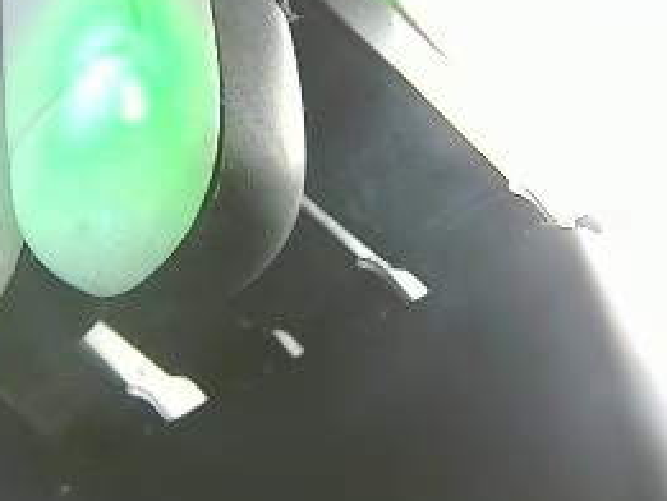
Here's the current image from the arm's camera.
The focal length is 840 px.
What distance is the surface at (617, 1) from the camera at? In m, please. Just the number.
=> 0.463
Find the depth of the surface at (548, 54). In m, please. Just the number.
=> 0.480
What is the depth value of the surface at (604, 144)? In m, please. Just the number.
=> 0.511
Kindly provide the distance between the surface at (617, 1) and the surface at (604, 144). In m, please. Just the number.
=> 0.086
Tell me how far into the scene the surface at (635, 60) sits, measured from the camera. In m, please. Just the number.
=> 0.481
